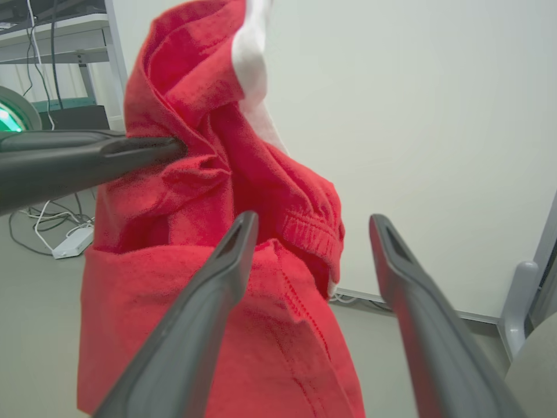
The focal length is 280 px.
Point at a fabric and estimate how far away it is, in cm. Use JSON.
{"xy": [169, 208], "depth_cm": 11.2}
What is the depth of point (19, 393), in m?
0.552
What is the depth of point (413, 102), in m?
0.530
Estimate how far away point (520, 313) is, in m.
0.628
